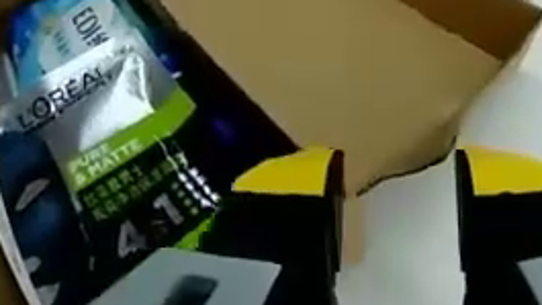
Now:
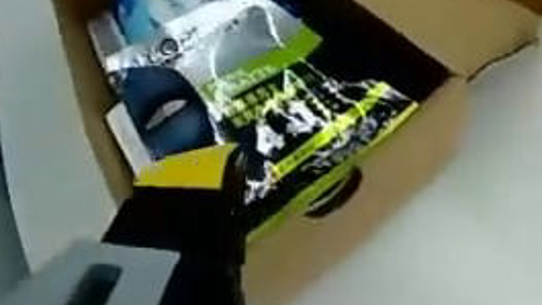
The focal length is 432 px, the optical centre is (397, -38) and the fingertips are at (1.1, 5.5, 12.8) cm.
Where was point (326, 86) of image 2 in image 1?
[194, 174]
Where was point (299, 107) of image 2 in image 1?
[164, 199]
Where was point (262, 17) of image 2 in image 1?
[136, 73]
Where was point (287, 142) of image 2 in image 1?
[149, 245]
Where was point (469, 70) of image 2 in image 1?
[359, 186]
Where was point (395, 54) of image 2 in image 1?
[269, 135]
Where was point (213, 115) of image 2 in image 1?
[74, 203]
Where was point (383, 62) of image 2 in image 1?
[262, 143]
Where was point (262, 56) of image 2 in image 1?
[130, 127]
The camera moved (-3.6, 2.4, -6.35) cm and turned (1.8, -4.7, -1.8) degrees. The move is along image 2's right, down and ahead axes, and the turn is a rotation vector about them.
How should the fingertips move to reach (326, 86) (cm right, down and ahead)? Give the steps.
Same point in image 1: (194, 174)
Lens distortion: too large to triangulate
Estimated depth ≈ 21.3 cm
Right of the camera ≈ -3.6 cm
Down from the camera ≈ 6.4 cm
From the fingertips = (right, down, depth) - fingertips = (-3.6, 6.4, 21.3) - (1.1, 5.5, 12.8) = (-4.7, 0.9, 8.5) cm
Between the fingers? no
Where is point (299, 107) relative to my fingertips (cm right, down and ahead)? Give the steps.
Same point in image 1: (164, 199)
Lens distortion: too large to triangulate
Estimated depth ≈ 20.3 cm
Right of the camera ≈ -4.9 cm
Down from the camera ≈ 7.2 cm
From the fingertips = (right, down, depth) - fingertips = (-4.9, 7.2, 20.3) - (1.1, 5.5, 12.8) = (-6.0, 1.7, 7.5) cm
Between the fingers? no
